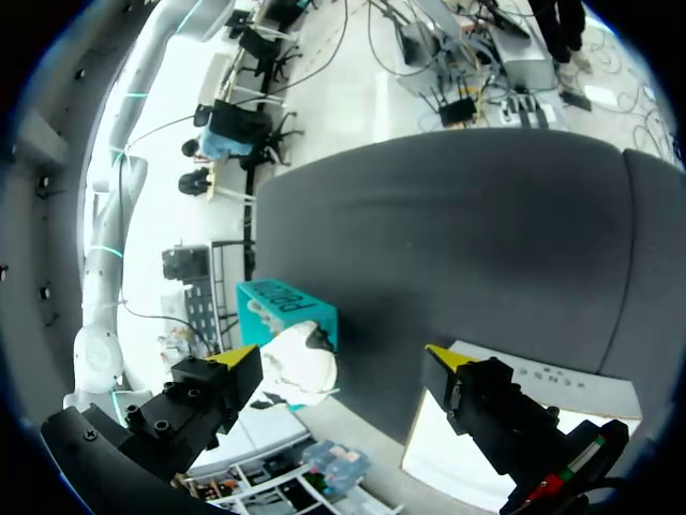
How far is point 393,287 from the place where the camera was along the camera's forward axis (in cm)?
44.0

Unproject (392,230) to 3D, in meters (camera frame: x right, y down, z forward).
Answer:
(0.093, -0.066, 0.431)

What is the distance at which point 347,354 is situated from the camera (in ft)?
1.845

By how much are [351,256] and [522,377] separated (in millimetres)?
427

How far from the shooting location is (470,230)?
0.316 meters

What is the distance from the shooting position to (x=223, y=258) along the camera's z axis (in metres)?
2.929

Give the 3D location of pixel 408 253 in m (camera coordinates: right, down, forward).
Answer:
(0.118, -0.019, 0.407)

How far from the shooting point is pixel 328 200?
571mm

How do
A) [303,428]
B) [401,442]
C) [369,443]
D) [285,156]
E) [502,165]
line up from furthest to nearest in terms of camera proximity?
[303,428], [285,156], [369,443], [401,442], [502,165]

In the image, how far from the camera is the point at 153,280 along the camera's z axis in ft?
7.376

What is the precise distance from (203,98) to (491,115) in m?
3.580

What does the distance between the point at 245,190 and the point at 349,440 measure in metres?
3.455

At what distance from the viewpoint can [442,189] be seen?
0.344 m

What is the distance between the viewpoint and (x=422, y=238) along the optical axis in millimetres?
383

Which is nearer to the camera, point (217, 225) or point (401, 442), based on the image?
point (401, 442)

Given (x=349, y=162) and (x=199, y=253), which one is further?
(x=199, y=253)

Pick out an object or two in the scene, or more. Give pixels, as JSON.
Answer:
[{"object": "shoe", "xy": [302, 366]}]

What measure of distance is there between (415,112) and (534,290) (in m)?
1.277
